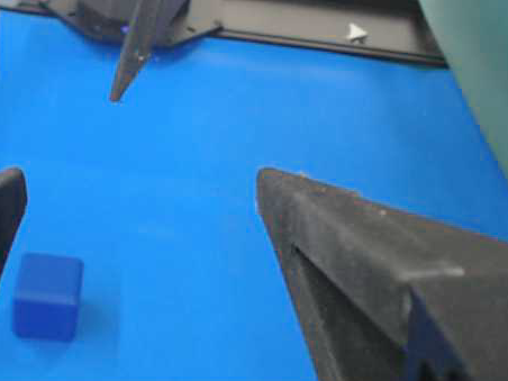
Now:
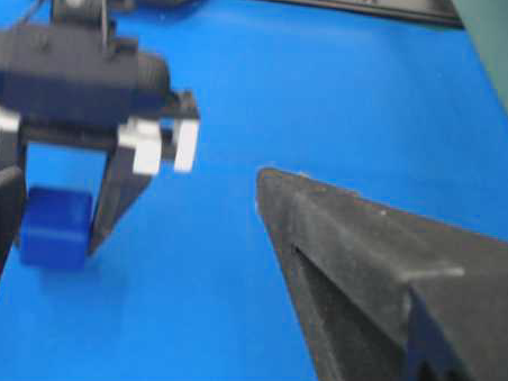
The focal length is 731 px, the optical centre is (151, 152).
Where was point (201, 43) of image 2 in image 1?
[194, 84]
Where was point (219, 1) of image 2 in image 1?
[211, 43]
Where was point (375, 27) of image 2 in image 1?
[363, 67]
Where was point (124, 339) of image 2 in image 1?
[121, 373]
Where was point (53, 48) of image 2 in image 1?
moved
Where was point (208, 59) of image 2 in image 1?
[201, 99]
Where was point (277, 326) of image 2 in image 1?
[270, 358]
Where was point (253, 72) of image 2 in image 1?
[245, 111]
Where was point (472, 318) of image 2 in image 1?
on the gripper
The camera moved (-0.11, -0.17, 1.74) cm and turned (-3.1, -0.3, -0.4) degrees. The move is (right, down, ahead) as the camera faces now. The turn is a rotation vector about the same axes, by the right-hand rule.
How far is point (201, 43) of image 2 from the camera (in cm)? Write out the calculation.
In image 1: (194, 84)
Lens distortion: small
Corrected for the turn = (194, 84) rotated by (3.1, 0.3, 0.4) degrees = (199, 44)
Disparity in x = 199 - 201 = -2 px, too small to triangulate
Depth: about 70.8 cm
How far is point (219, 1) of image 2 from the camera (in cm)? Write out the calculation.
In image 1: (211, 43)
Lens distortion: small
Corrected for the turn = (211, 43) rotated by (3.1, 0.3, 0.4) degrees = (216, 3)
Disparity in x = 216 - 219 = -3 px, too small to triangulate
Depth: about 76.8 cm
